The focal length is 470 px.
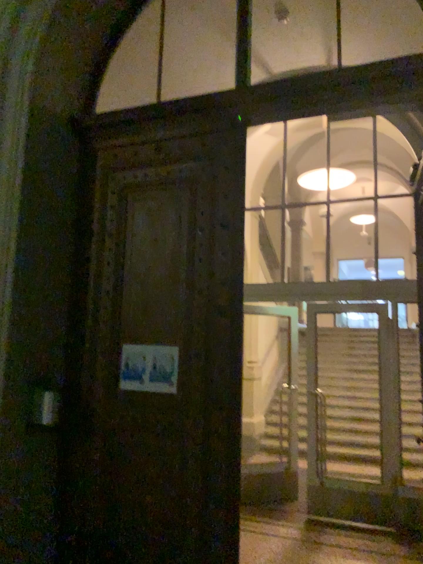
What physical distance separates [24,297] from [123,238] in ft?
2.62

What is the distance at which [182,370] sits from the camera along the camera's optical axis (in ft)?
9.94

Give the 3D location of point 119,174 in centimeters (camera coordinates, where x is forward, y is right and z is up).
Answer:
(344, -67, 74)

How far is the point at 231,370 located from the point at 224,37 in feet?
10.8

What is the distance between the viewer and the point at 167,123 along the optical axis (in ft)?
10.7

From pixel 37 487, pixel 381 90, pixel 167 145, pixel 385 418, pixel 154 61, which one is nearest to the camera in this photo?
pixel 381 90

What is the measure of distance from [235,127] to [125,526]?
2.67 m

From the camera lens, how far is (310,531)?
14.8 ft

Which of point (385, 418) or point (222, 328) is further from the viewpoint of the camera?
point (385, 418)

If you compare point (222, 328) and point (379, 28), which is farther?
point (379, 28)

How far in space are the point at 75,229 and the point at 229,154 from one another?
4.00 ft

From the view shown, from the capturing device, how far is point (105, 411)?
126 inches

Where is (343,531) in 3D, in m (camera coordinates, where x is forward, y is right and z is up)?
(4.50, 1.27, -2.43)

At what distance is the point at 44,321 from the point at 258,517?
10.5ft

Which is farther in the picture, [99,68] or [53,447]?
[99,68]

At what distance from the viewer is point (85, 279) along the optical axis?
3.38 m

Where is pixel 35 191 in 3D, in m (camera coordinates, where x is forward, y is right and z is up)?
(3.08, -1.15, 0.55)

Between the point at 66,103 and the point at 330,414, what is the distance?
380 cm

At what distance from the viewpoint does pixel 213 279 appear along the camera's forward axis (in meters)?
3.03

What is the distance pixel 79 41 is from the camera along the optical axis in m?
3.35

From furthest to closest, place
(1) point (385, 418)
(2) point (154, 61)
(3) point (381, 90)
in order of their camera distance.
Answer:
1. (1) point (385, 418)
2. (2) point (154, 61)
3. (3) point (381, 90)

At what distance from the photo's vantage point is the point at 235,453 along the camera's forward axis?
2.83m

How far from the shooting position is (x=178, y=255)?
3176 mm
